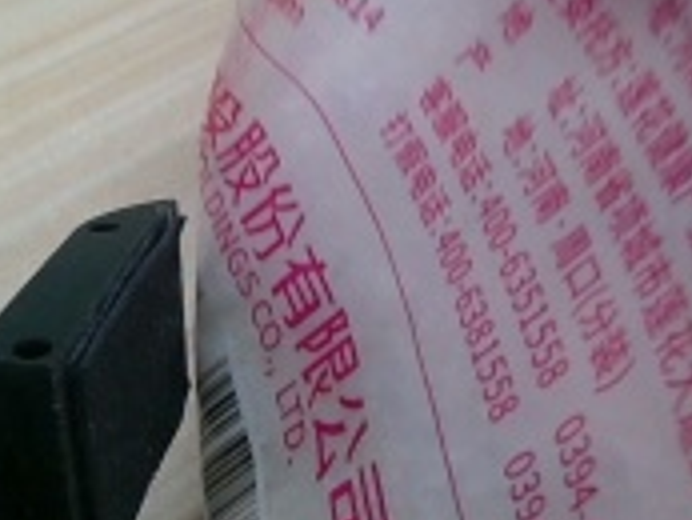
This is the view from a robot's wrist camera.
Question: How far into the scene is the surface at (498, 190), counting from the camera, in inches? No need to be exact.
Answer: 3 inches

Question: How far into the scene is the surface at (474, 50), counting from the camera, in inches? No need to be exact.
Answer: 3 inches

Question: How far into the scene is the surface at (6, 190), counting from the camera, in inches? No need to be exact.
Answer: 6 inches

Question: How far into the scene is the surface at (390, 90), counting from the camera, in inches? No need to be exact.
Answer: 3 inches

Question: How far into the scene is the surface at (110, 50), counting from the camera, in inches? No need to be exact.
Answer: 7 inches

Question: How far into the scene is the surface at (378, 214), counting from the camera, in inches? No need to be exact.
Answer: 3 inches

